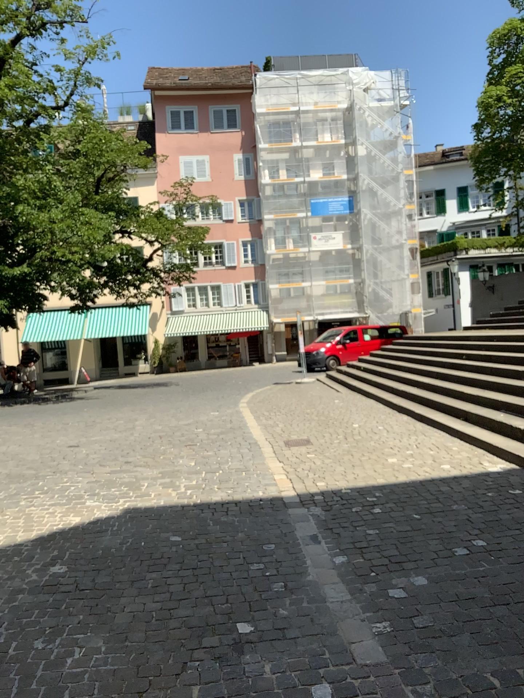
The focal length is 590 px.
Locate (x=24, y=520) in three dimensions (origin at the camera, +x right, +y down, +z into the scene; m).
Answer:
(-1.94, 1.42, 4.78)

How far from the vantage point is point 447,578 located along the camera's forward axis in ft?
10.9

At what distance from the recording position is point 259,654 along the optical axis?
2699mm

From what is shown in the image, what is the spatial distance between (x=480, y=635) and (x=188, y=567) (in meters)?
1.81

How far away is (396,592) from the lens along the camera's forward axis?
3.22m

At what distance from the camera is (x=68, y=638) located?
9.63 ft

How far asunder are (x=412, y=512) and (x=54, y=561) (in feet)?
8.50

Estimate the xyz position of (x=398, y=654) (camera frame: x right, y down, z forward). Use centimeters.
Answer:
(60, 137, 262)

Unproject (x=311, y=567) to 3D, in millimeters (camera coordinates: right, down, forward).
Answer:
(298, 1365, 3637)

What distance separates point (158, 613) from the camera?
3156 mm

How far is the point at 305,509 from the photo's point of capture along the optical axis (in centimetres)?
476

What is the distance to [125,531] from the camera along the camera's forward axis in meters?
4.45

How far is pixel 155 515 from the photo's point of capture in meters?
4.81

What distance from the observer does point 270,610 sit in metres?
3.12
